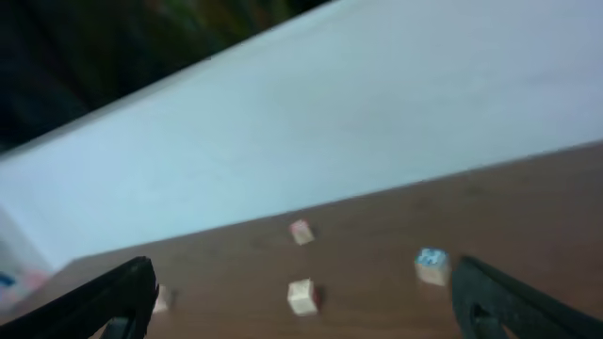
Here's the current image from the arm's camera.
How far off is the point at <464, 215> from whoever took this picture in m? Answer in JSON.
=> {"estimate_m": 0.465}
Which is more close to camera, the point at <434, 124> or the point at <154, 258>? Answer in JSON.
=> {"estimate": "point at <434, 124>"}
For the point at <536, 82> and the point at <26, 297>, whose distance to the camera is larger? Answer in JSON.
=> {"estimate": "point at <26, 297>"}
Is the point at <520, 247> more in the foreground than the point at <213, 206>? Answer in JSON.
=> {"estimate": true}
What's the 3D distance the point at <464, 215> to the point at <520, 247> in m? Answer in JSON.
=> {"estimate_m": 0.097}
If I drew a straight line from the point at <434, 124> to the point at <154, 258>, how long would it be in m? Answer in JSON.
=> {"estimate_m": 0.704}
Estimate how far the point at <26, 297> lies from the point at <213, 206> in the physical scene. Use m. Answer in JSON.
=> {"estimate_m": 0.594}
